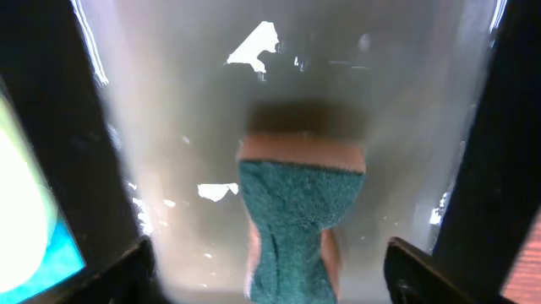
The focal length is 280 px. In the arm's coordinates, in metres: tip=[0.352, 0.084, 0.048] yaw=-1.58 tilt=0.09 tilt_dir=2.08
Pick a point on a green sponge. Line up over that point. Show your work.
Green sponge: pixel (299, 195)
Spot straight below the gripper: (272, 203)
Offset right in the image ≈ 0.011 m
Offset up in the image ≈ 0.006 m
Image right, in the arm's axes = (cos(yaw), sin(yaw)) = (cos(-1.58), sin(-1.58)) = (-0.009, -1.000)
Image up, in the arm's axes = (-sin(yaw), cos(yaw)) = (1.000, -0.009)
Move = offset right × image right + offset up × image up = 0.011 × (-0.009, -1.000) + 0.006 × (1.000, -0.009) = (0.006, -0.011) m
Target = tip + move = (0.352, 0.084) + (0.006, -0.011) = (0.358, 0.073) m
Distance to move = √(0.006² + (-0.011)²) = 0.013 m
Lined up to begin with (within 0.02 m)? 0.013 < 0.02, so yes
